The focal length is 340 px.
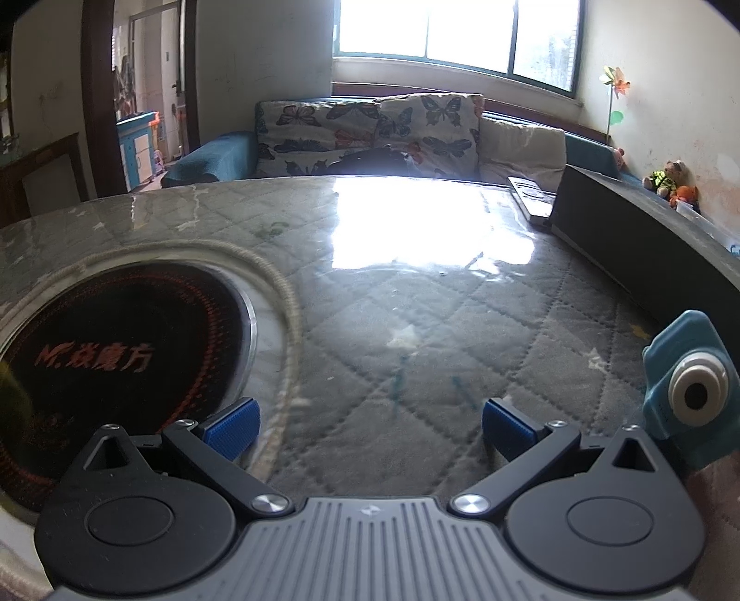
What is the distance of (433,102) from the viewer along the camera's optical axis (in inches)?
58.15

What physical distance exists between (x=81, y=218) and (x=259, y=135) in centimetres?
142.4

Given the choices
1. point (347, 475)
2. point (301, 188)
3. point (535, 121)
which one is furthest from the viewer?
point (535, 121)

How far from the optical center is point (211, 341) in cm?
18.3

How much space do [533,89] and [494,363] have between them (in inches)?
111.36

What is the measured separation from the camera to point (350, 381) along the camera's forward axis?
0.170m

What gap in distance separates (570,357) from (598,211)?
0.204 metres

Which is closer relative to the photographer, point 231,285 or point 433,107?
point 231,285

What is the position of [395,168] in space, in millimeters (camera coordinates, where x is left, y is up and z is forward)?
(-104, 599, 1253)

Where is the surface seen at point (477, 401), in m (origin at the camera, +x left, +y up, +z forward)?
(-0.053, -0.038, 0.164)

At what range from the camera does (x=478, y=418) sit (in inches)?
6.12

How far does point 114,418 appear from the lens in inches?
5.22

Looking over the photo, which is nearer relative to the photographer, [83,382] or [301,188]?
[83,382]

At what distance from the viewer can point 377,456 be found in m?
0.137

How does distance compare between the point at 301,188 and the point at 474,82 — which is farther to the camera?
the point at 474,82

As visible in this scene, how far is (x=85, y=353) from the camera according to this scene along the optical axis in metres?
0.165

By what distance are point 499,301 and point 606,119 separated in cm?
271.1

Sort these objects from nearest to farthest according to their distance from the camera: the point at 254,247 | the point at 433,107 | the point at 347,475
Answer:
the point at 347,475, the point at 254,247, the point at 433,107

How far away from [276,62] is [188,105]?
56.1 cm

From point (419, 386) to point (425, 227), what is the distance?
0.209m

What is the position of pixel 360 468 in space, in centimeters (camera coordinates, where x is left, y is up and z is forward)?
(0.3, -5.8, 13.2)

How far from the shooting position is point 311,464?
0.132m

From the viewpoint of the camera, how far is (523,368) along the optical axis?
18.5 cm
